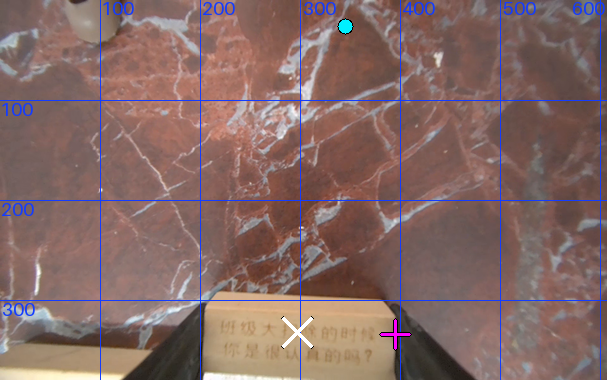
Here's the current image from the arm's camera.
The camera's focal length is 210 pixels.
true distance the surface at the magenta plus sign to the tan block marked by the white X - 0.04 m
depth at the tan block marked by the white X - 0.08 m
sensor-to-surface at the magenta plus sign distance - 0.08 m
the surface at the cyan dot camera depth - 0.10 m
